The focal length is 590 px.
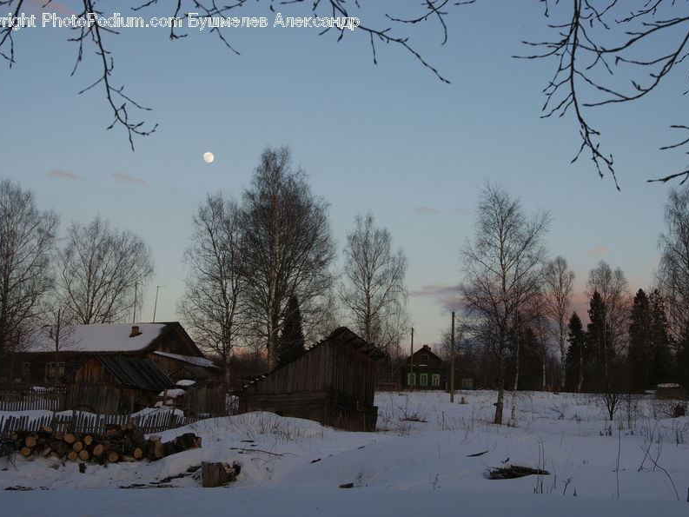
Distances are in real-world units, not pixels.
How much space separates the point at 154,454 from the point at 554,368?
74388mm

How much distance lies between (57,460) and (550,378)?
229 feet

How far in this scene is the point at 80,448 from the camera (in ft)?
35.8

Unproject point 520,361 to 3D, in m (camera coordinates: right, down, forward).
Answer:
(17.96, 10.53, 59.91)

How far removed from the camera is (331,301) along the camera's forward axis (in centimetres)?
2990

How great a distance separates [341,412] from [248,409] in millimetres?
3558

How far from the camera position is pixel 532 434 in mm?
13138

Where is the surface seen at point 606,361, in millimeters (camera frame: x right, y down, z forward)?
(11478, 4523, 25685)

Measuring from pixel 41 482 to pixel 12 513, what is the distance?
20.2ft

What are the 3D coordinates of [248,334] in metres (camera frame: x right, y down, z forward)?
(-4.13, 3.27, 25.36)

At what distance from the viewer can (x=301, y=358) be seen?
19569 millimetres

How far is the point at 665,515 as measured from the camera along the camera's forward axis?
13.7 ft

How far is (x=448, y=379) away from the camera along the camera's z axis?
57.3m

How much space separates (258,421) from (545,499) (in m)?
11.9

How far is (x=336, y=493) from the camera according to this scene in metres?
5.69

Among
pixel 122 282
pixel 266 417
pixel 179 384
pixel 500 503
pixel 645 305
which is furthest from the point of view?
pixel 645 305

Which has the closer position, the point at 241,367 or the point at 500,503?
the point at 500,503

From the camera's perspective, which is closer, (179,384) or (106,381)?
(106,381)

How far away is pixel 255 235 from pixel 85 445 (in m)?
15.3

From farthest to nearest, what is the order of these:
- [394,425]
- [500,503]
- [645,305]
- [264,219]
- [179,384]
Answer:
[645,305]
[179,384]
[264,219]
[394,425]
[500,503]

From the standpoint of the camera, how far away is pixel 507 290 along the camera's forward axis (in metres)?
23.4

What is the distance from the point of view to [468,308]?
2459cm
